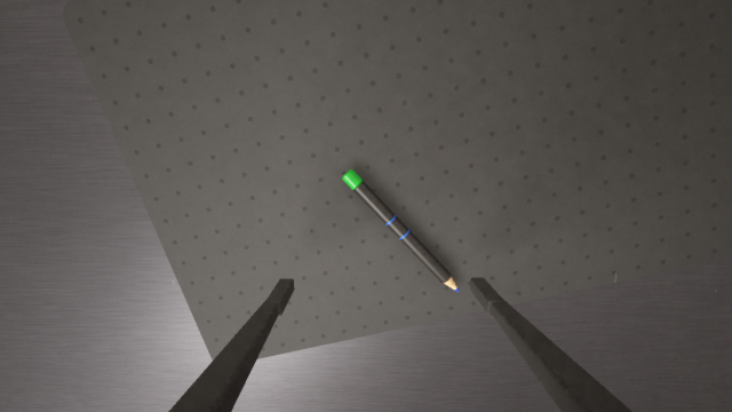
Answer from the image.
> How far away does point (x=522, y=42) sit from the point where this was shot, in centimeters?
16.3 centimeters
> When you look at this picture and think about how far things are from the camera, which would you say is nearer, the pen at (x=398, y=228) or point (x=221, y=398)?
point (x=221, y=398)
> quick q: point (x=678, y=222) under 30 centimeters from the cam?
yep
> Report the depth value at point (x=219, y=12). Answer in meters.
0.165 meters
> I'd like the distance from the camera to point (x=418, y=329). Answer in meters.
0.206 meters
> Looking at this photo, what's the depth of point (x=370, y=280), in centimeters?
19.8 centimeters
